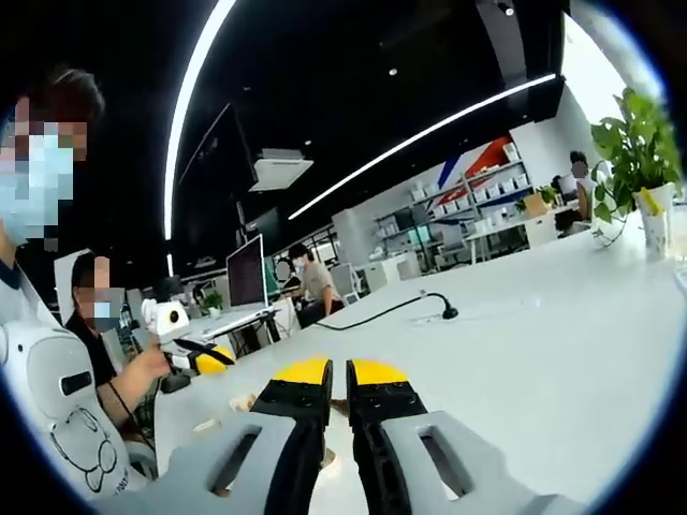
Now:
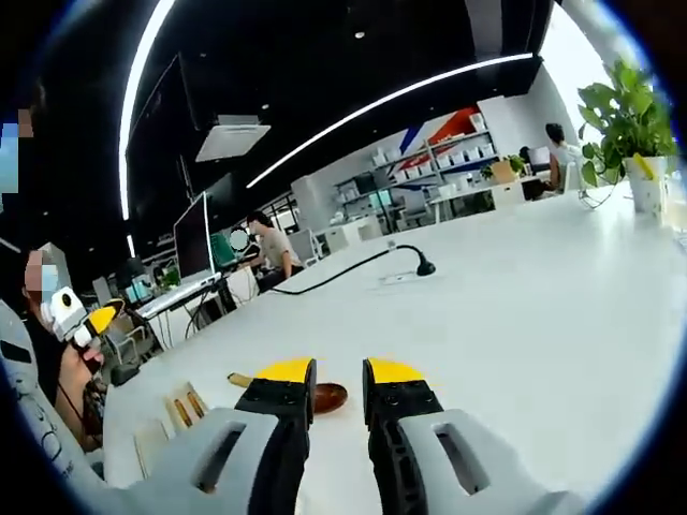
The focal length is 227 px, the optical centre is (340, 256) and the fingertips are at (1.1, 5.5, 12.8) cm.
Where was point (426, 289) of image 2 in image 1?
[451, 330]
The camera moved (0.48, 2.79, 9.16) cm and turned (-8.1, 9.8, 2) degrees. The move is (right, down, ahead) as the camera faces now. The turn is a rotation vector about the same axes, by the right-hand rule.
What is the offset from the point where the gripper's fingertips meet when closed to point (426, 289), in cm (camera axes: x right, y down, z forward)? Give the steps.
Match in image 1: (451, 330)
Lens distortion: too large to triangulate
Depth ≈ 34.4 cm
Right of the camera ≈ 13.8 cm
Down from the camera ≈ 5.2 cm
From the fingertips = (right, down, depth) - fingertips = (13.8, 5.2, 34.4) - (1.1, 5.5, 12.8) = (12.7, -0.3, 21.6) cm
Between the fingers? no
